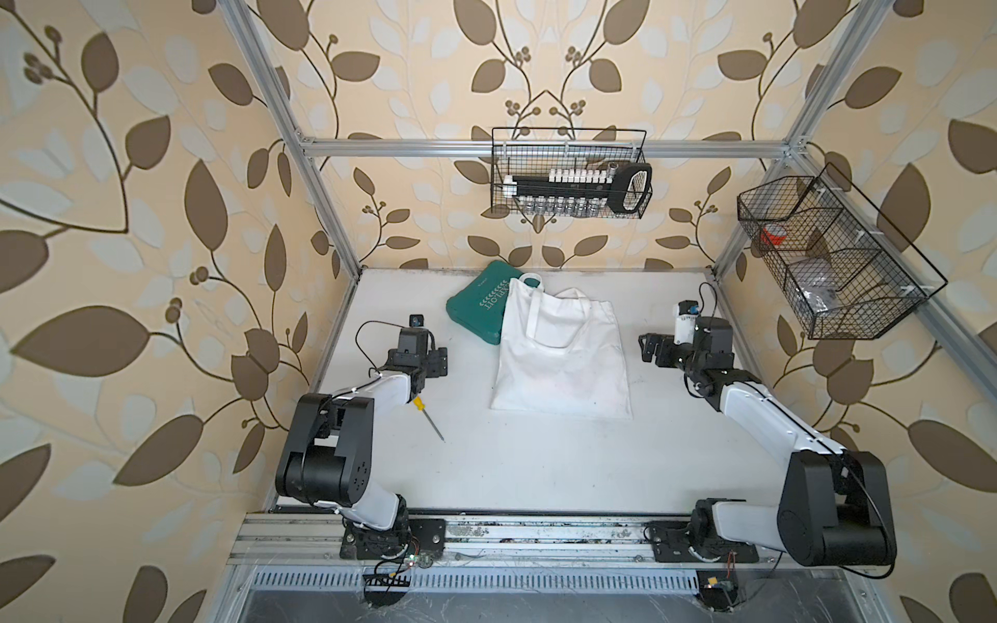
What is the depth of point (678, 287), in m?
1.196
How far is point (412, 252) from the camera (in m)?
1.207
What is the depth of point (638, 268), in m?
1.262
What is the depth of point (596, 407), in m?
0.908
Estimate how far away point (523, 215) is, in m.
1.112
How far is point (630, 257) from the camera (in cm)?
122.4
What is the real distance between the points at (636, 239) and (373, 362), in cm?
83.8
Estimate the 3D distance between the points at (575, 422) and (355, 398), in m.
0.563
